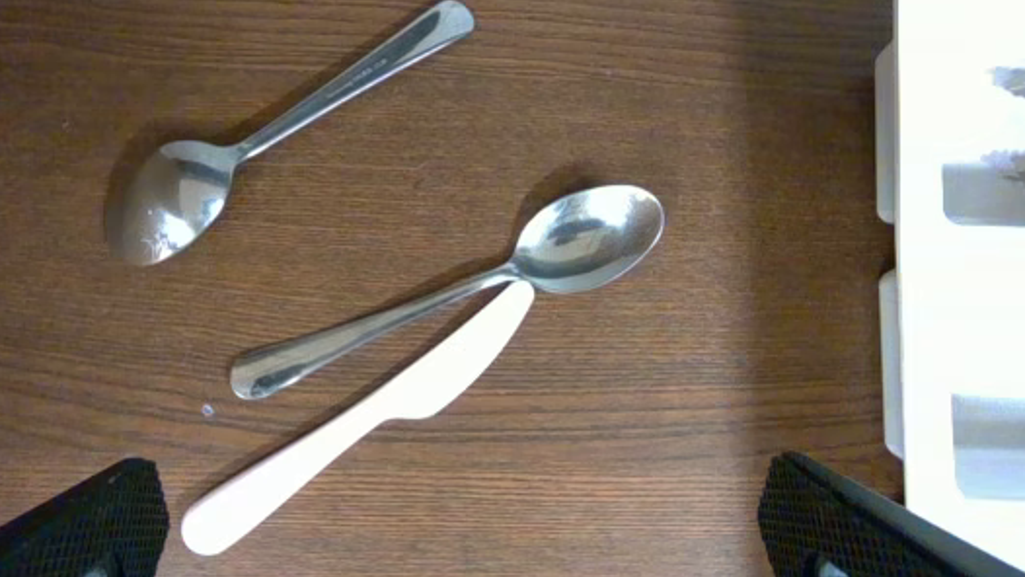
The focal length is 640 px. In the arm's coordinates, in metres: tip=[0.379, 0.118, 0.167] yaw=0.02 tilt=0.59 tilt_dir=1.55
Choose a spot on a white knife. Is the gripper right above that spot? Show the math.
White knife: at (238, 505)
Where the gripper would land: (450, 403)
Offset right in the image ≈ -0.087 m
Offset up in the image ≈ -0.042 m
Image right, in the arm's axes = (cos(yaw), sin(yaw)) = (cos(0.02), sin(0.02)) = (1.000, 0.020)
Image up, in the arm's axes = (-sin(yaw), cos(yaw)) = (-0.020, 1.000)
Move = offset right · image right + offset up · image up = -0.087 · (1.000, 0.020) + (-0.042) · (-0.020, 1.000) = (-0.086, -0.044) m
New position = tip + move = (0.379, 0.118) + (-0.086, -0.044) = (0.293, 0.074) m
Length of the move = √((-0.086)² + (-0.044)²) = 0.097 m
Lined up (within 0.02 m)? 0.097 ≥ 0.02, so no
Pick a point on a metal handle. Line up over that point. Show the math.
Metal handle: at (441, 24)
Where the gripper would land: (450, 403)
Offset right in the image ≈ -0.008 m
Offset up in the image ≈ 0.169 m
Image right, in the arm's axes = (cos(yaw), sin(yaw)) = (cos(0.02), sin(0.02)) = (1.000, 0.020)
Image up, in the arm's axes = (-sin(yaw), cos(yaw)) = (-0.020, 1.000)
Move = offset right · image right + offset up · image up = -0.008 · (1.000, 0.020) + 0.169 · (-0.020, 1.000) = (-0.011, 0.169) m
New position = tip + move = (0.379, 0.118) + (-0.011, 0.169) = (0.368, 0.287) m
Length of the move = √((-0.011)² + 0.169²) = 0.169 m
Lined up before moving (within 0.02 m)? 0.169 ≥ 0.02, so no
